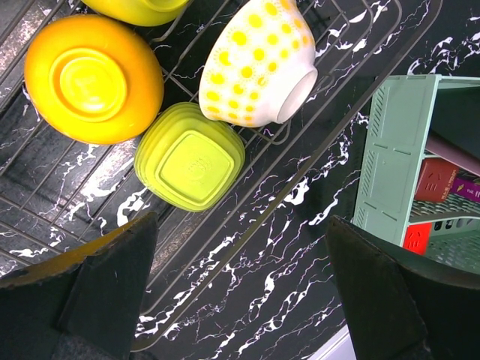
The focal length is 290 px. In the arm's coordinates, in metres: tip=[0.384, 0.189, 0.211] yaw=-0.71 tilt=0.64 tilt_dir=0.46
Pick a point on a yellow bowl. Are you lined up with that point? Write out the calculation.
Yellow bowl: at (94, 80)
Going straight down, the gripper lands at: (201, 166)
Gap right in the picture ≈ -0.078 m
Gap up in the picture ≈ 0.074 m
Picture right, in the arm's axes = (cos(yaw), sin(yaw)) = (cos(-0.71), sin(-0.71)) = (0.758, -0.652)
Picture up, in the arm's axes = (-sin(yaw), cos(yaw)) = (0.652, 0.758)
Move = gap right · picture right + gap up · picture up = -0.078 · (0.758, -0.652) + 0.074 · (0.652, 0.758) = (-0.011, 0.107) m
Target = tip + move = (0.384, 0.189) + (-0.011, 0.107) = (0.373, 0.296) m
Distance to move = √((-0.011)² + 0.107²) = 0.108 m
Lined up (within 0.02 m)? 0.108 ≥ 0.02, so no
